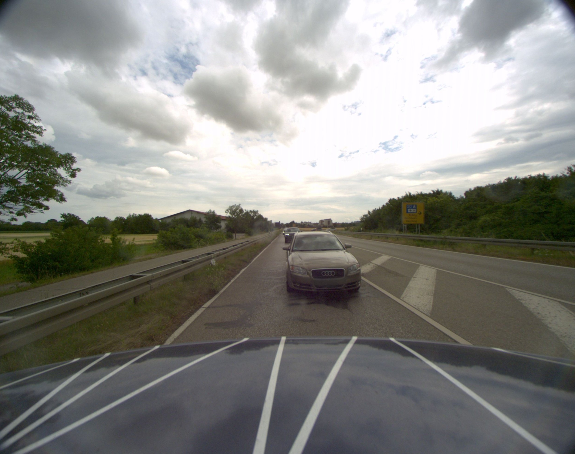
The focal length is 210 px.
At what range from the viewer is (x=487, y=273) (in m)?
6.88

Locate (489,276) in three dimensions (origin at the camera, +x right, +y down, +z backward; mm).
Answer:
(6182, 1531, -6552)

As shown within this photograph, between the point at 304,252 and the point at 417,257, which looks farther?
the point at 417,257

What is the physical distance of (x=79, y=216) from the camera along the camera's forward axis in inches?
3045

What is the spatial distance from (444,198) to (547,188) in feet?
32.9

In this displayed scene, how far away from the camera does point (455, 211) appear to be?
26365 mm

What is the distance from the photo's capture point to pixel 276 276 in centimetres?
745

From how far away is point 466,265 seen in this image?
824 centimetres

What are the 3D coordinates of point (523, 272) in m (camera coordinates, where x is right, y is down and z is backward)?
(7.73, 1.49, -7.03)

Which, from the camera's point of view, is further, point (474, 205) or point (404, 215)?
point (474, 205)

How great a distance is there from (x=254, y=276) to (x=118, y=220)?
294 feet

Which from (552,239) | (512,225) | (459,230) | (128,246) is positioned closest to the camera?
(128,246)

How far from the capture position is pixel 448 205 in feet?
91.8

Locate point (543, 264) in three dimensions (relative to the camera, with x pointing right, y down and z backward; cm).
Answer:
(914, 135, -767)

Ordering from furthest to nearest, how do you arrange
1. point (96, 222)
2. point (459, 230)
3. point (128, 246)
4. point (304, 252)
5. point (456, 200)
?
1. point (96, 222)
2. point (456, 200)
3. point (459, 230)
4. point (128, 246)
5. point (304, 252)

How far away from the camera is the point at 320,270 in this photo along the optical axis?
14.7ft

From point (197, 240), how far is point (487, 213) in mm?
30492

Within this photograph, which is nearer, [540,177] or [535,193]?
[535,193]

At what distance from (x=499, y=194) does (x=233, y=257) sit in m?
27.5

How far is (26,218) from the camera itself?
718cm

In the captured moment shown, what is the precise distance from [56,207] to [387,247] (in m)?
17.8

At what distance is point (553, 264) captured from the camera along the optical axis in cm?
742

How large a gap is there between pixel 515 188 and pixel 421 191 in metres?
12.4
